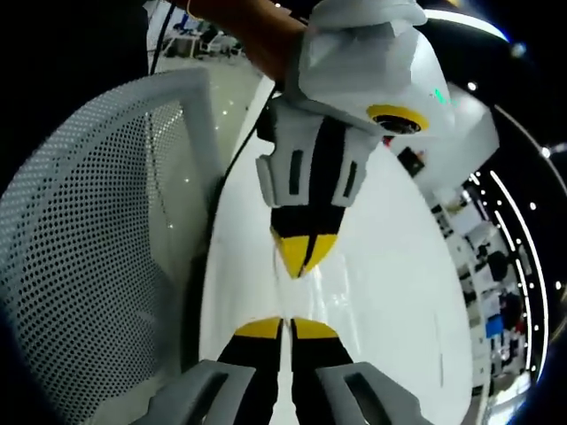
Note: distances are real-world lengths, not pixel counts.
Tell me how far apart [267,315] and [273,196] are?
0.137m

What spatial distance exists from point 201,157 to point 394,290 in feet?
1.353

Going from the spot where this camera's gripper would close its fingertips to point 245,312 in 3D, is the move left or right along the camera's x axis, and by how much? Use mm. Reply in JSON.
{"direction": "left", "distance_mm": 52}

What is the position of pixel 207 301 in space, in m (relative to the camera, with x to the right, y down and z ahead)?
(-0.076, 0.077, 0.163)

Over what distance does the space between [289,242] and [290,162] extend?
5.5 cm

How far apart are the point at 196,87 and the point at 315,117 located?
0.154m

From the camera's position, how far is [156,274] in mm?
141

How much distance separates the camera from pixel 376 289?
293 millimetres

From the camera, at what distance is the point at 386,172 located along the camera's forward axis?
77.9cm

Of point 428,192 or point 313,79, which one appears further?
point 428,192

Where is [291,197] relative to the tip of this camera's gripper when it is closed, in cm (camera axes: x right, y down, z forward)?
(-0.7, -7.3, -1.1)

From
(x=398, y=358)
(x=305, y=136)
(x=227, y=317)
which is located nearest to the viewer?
(x=305, y=136)

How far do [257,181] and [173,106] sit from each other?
0.590 feet

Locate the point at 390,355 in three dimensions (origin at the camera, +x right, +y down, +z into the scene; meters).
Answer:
(0.180, 0.224, 0.223)

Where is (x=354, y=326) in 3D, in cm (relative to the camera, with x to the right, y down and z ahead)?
(10.1, 14.8, 22.9)

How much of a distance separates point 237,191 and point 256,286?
0.137m

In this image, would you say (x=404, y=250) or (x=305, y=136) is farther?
(x=404, y=250)

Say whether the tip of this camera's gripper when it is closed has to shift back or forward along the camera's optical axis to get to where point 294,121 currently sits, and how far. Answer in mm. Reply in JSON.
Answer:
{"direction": "back", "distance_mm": 36}

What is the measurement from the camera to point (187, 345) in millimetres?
135

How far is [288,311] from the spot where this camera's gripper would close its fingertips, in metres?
0.085

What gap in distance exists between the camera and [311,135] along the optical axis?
0.099 m

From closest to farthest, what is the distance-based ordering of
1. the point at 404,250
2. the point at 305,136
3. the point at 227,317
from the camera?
the point at 305,136 < the point at 227,317 < the point at 404,250

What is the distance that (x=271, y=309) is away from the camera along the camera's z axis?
19.2 centimetres

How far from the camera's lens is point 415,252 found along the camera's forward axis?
47.0 cm

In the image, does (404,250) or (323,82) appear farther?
(404,250)

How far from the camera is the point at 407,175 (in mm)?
1139

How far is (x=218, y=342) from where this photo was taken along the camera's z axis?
0.145 meters
